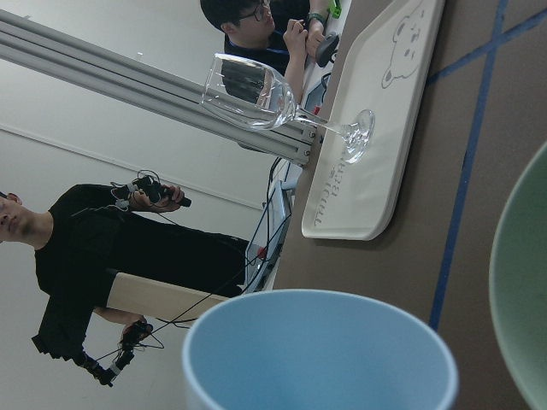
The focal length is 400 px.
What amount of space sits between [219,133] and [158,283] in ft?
2.38

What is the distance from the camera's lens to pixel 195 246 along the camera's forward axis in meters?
1.56

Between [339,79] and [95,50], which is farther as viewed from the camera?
[339,79]

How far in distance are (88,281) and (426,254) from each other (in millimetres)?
1057

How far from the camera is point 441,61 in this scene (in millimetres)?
369

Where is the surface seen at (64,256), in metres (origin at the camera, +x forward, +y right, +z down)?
(1.123, -0.592, 0.140)

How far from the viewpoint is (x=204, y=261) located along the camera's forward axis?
1.51 m

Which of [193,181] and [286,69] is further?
[193,181]

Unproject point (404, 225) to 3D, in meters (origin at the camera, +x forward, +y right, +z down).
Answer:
(0.345, 0.113, 0.016)

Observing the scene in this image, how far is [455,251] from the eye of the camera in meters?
0.28

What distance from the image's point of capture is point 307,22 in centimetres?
133.6

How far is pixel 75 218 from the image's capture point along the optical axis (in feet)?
3.73

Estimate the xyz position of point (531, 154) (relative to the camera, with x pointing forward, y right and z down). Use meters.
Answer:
(0.238, 0.155, -0.032)

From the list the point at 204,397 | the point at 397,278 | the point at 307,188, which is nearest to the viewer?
the point at 204,397

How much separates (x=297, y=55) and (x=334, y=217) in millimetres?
942

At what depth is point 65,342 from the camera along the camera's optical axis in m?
1.10

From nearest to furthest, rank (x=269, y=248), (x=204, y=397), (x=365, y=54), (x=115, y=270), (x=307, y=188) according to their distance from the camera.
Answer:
(x=204, y=397), (x=365, y=54), (x=307, y=188), (x=269, y=248), (x=115, y=270)

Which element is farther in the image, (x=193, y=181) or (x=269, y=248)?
(x=193, y=181)

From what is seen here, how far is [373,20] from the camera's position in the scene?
54.1cm

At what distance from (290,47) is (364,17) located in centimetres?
71.4

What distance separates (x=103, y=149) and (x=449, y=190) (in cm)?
241.0

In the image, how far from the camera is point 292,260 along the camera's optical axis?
600 millimetres

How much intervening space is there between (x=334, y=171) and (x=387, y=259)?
0.21 m
